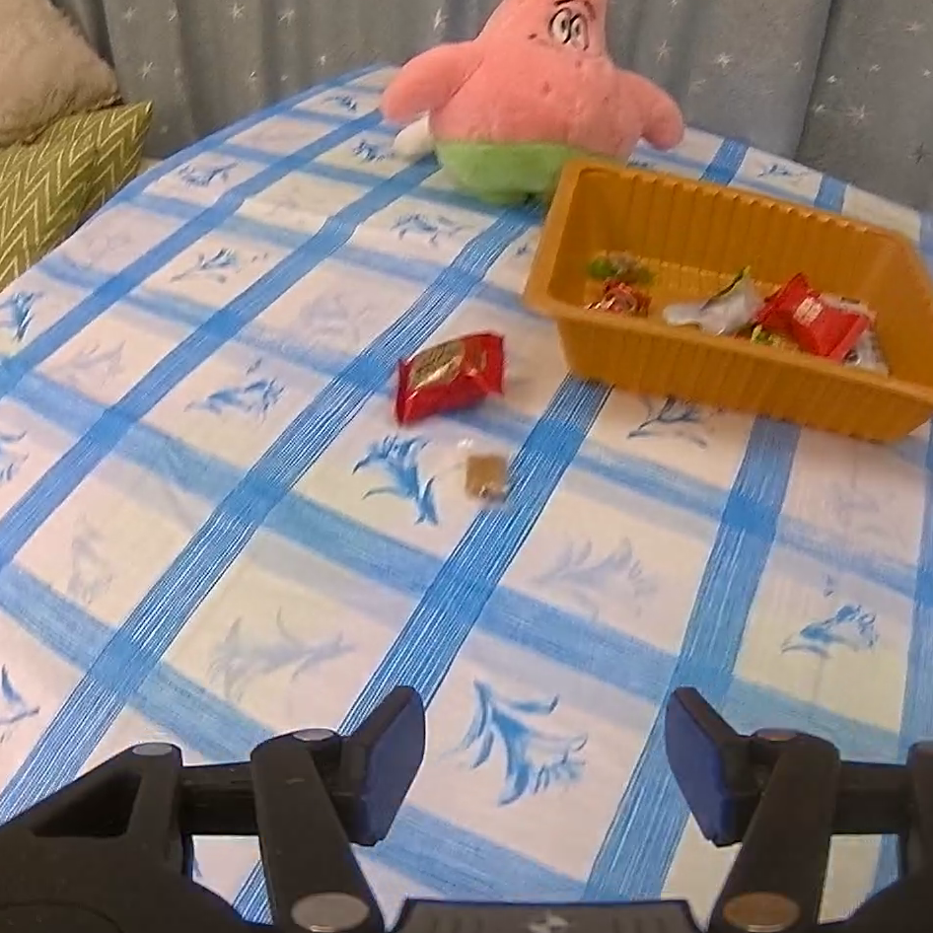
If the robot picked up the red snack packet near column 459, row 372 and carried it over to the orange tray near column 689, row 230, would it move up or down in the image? Up
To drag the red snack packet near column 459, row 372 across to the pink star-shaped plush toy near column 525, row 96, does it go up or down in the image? Up
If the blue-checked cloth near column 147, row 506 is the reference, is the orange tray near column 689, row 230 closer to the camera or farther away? Farther
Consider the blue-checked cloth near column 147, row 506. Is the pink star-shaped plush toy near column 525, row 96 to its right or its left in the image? Right
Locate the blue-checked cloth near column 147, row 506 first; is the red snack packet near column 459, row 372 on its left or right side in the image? Right
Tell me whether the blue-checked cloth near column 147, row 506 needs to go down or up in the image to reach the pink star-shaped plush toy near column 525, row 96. Up
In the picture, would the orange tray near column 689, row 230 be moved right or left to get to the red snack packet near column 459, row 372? Left
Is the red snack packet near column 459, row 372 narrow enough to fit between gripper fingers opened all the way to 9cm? Yes
